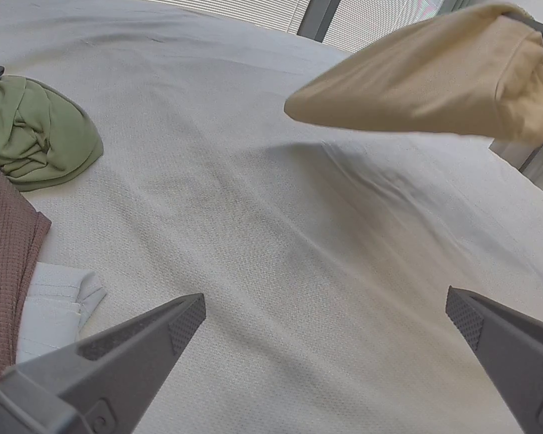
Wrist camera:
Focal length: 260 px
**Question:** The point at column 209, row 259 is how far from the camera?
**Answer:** ~0.181 m

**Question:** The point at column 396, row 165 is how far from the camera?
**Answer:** ~0.367 m

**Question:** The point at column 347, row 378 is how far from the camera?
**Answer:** ~0.147 m

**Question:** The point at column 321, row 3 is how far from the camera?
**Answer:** ~1.077 m

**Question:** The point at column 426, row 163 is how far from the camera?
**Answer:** ~0.413 m

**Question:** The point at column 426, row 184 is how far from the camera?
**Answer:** ~0.356 m

